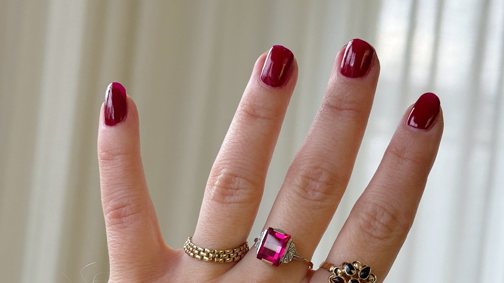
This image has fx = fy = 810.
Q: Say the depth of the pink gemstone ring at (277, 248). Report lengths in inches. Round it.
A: ~10 in
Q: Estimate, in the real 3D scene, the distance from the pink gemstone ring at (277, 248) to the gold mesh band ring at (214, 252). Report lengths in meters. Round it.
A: ~0.02 m
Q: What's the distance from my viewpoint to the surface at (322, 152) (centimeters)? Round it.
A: ~27 cm
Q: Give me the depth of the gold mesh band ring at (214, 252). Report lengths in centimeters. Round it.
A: ~26 cm
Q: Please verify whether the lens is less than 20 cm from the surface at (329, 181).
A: nope
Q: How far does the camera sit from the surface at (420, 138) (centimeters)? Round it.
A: ~26 cm
